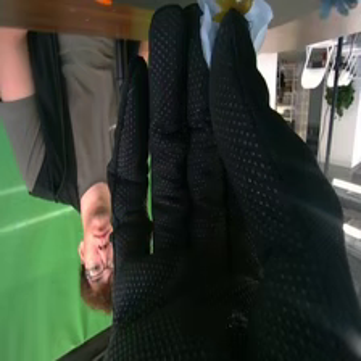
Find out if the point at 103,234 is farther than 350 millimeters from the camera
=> Yes.
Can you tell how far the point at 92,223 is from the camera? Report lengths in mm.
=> Approximately 728 millimeters.
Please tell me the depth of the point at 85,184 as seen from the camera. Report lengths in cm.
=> It's 72.8 centimeters away.
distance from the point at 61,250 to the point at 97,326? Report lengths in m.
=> Around 0.373 meters, point to point.
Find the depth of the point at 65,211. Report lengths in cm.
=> I'd say 101.7 centimeters.
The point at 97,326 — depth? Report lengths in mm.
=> 1181 millimeters from the camera.
